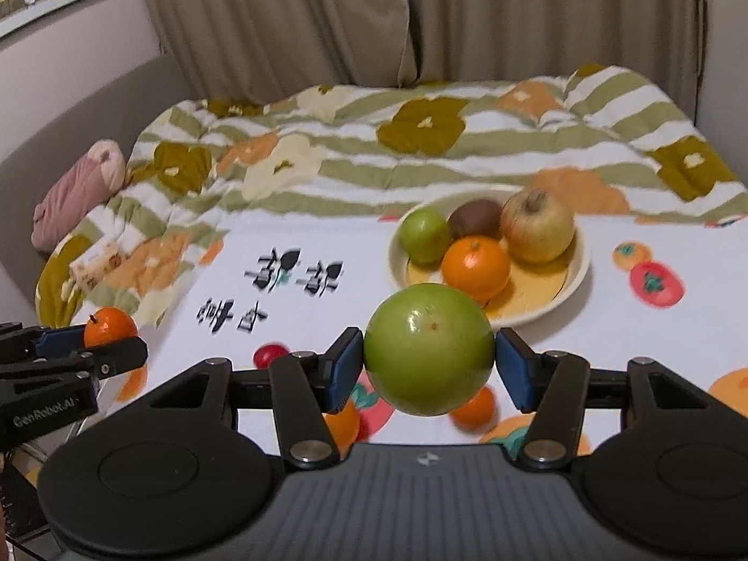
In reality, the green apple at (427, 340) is 4.5 cm wide.
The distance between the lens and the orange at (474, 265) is 33.7 cm.
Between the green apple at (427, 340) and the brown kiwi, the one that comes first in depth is the green apple.
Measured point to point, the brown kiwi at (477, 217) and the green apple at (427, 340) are 29.0 cm apart.
